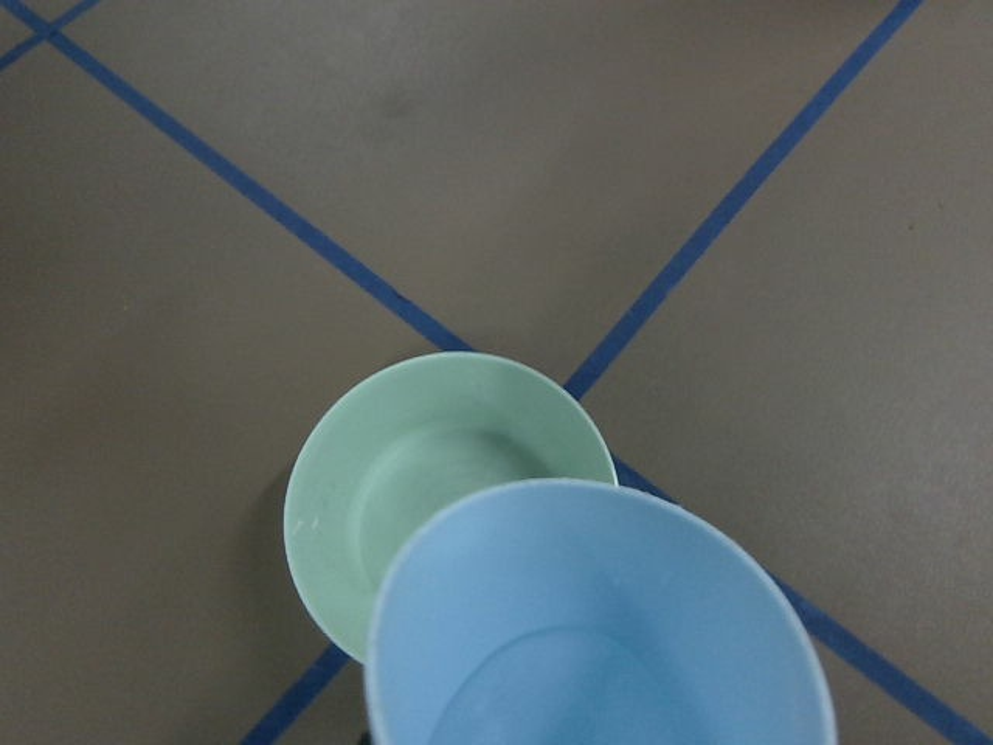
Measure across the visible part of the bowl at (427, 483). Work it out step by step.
Physical size ≈ 11.7 cm
Edges: (291, 572), (556, 385)
Apparent size = √((556 - 291)² + (572 - 385)²) = 324 px
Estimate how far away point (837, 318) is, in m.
0.323
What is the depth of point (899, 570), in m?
0.276
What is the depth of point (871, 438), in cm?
29.9
